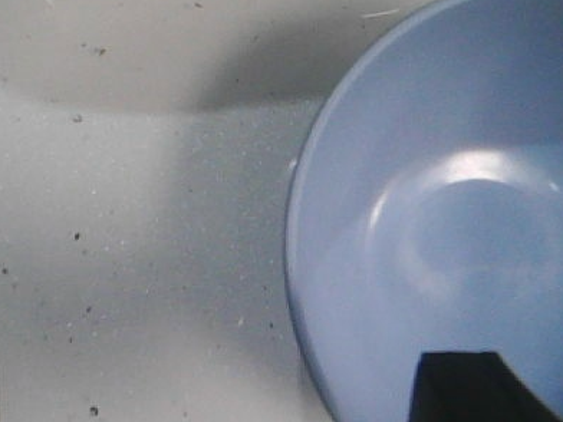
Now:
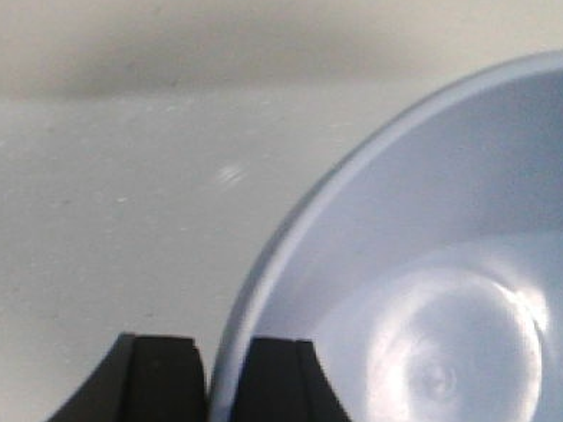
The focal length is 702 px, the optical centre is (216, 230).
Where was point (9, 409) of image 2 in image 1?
[144, 368]
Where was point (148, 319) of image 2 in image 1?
[258, 290]
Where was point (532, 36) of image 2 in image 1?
out of view
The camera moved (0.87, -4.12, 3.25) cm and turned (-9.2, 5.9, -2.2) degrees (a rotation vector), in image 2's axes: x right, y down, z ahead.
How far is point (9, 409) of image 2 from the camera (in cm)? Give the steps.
Same point in image 1: (144, 368)
Lens distortion: small
Corrected for the turn = (144, 368) rotated by (9.2, -5.9, 2.2) degrees = (69, 251)
Shift in y = 251 - 409 = -158 px
Pixels from centre = 251 - 230 = 21 px
Depth = (focal length * move down - pixels from centre * move ahead) / shift = (702 * (-4.12) - 21 * 3.25) / (-158) = (-2892.24 - 68.25) / (-158) = -2960.49 / (-158) = 18.7 cm
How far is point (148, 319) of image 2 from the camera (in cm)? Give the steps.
Same point in image 1: (258, 290)
Lens distortion: small
Corrected for the turn = (258, 290) rotated by (9.2, -5.9, 2.2) degrees = (185, 177)
Shift in y = 177 - 319 = -142 px
Pixels from centre = 177 - 230 = -53 px
Depth = (focal length * move down - pixels from centre * move ahead) / shift = (702 * (-4.12) - (-53) * 3.25) / (-142) = (-2892.24 - (-172.25)) / (-142) = -2719.99 / (-142) = 19.2 cm
